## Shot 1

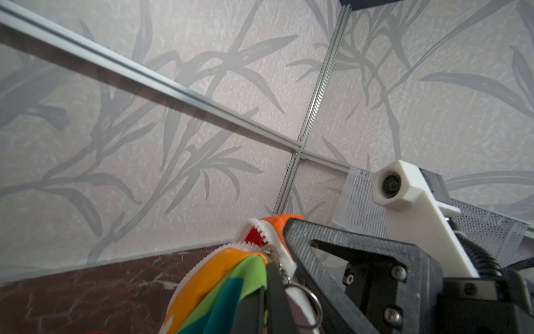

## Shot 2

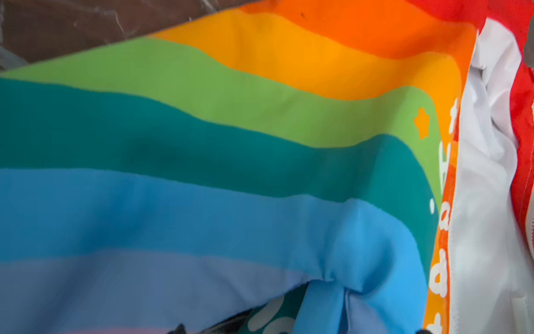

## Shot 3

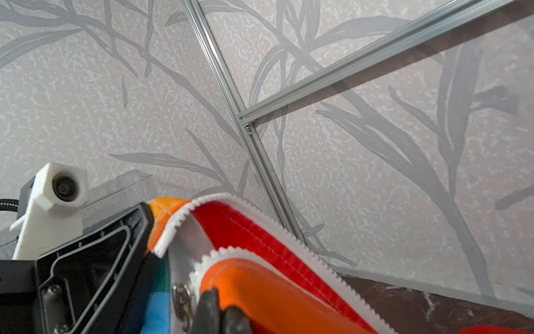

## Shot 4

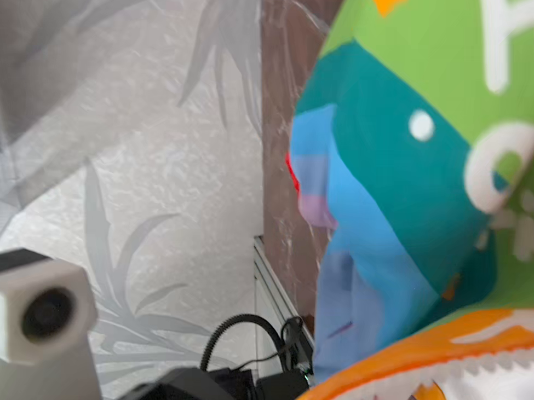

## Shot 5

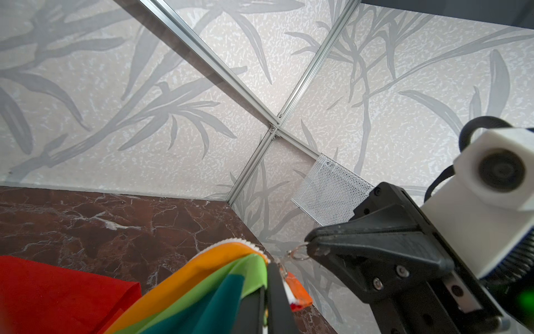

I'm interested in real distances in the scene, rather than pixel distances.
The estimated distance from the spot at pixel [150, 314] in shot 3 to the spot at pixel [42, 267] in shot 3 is 71 millimeters.
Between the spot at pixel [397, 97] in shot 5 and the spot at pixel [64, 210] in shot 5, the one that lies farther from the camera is the spot at pixel [397, 97] in shot 5.
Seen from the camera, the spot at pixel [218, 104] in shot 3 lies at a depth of 798 millimeters.
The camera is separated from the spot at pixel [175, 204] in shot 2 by 146 millimeters.
